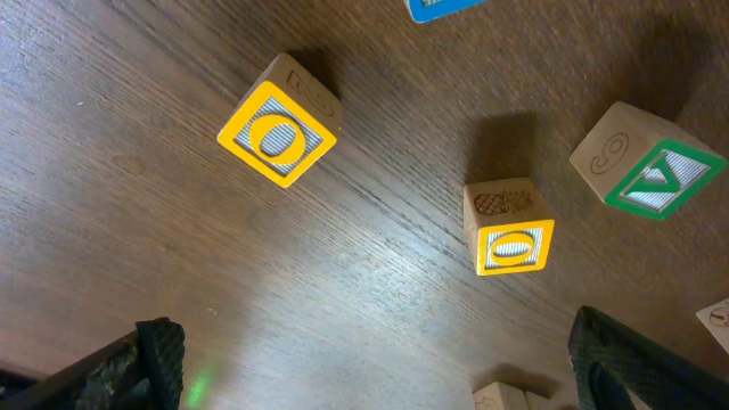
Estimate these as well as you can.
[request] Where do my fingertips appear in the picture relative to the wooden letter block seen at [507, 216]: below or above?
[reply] In the picture, the fingertips are below the wooden letter block seen at [507, 216].
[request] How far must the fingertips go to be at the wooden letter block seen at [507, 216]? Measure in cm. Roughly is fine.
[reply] 9cm away.
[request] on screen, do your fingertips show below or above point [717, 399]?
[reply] The fingertips appear above point [717, 399] in the photo.
